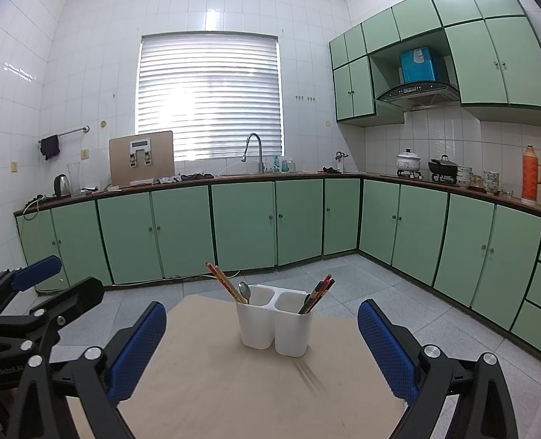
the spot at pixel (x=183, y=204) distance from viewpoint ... 163.3 cm
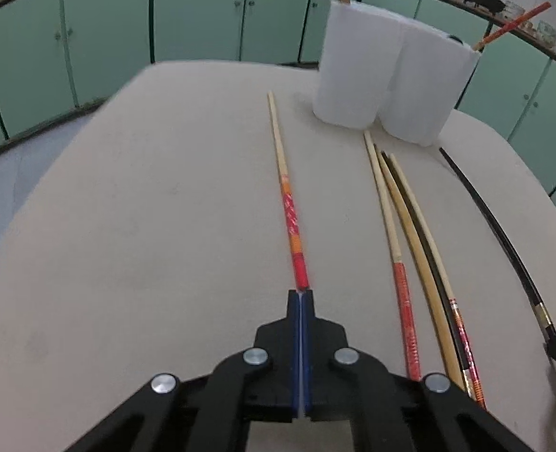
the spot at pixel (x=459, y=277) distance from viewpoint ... 17.2 cm
